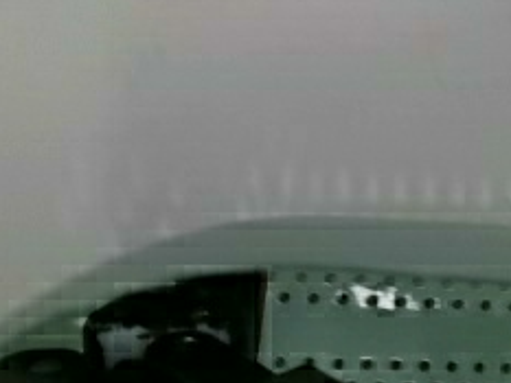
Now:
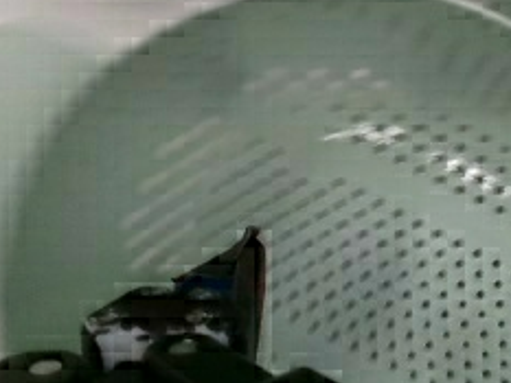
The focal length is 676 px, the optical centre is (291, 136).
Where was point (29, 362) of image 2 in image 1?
on the gripper
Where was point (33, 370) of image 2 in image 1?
on the gripper
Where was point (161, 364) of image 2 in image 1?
on the gripper
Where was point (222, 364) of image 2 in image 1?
on the gripper
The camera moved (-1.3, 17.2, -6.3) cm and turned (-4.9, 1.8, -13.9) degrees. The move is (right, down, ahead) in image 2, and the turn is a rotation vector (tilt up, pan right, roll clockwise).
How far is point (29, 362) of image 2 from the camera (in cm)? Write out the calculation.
In image 1: it moves with the camera, so can't triangulate
Depth ≈ 9.5 cm
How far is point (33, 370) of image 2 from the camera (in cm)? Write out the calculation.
In image 1: it moves with the camera, so can't triangulate
Depth ≈ 9.2 cm
